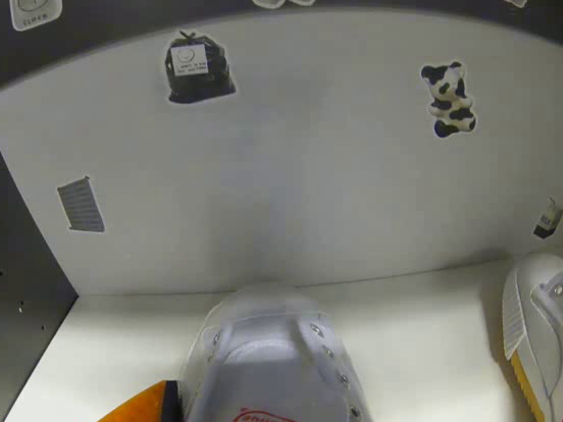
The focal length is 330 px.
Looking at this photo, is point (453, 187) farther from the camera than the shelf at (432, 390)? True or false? true
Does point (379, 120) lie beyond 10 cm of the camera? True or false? true
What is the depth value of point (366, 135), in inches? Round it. roughly 7 in
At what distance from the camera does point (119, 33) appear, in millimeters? roughly 128 mm
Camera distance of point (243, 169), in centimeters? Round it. roughly 18 cm
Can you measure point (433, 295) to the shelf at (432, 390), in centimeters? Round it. roughly 9 cm
